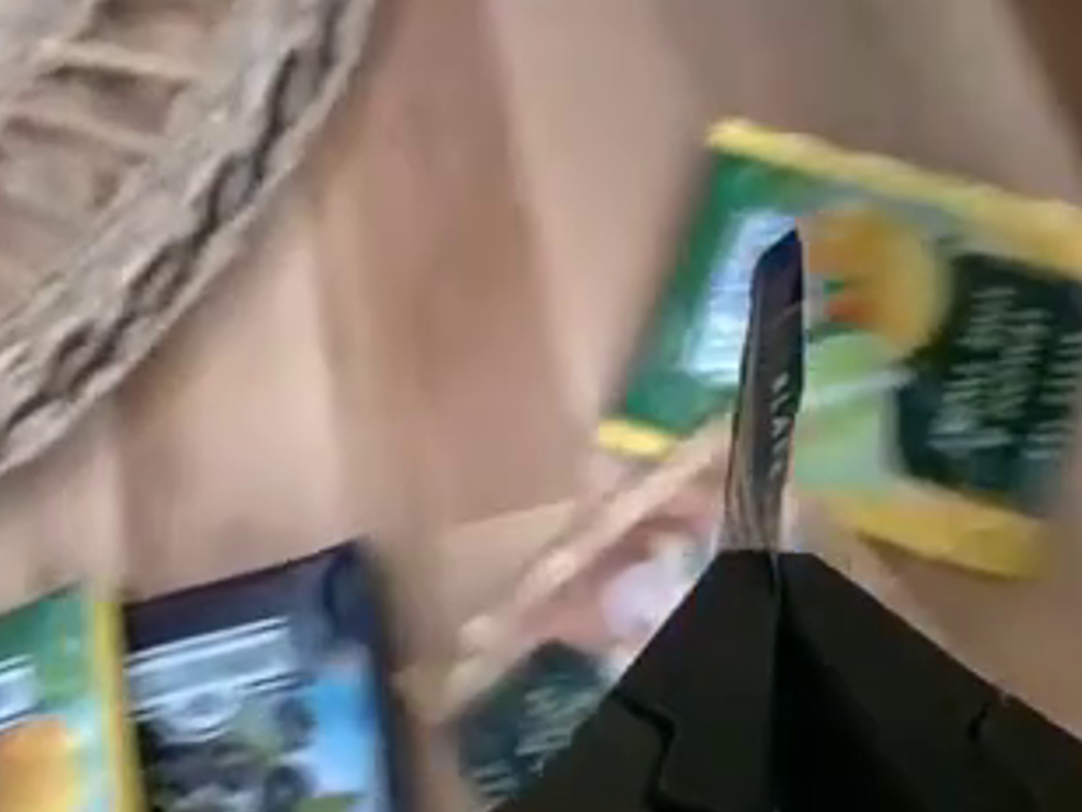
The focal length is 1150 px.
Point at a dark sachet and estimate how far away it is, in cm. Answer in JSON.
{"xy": [260, 645], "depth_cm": 19.4}
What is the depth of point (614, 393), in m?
0.20
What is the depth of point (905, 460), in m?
0.19
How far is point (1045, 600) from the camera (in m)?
0.19
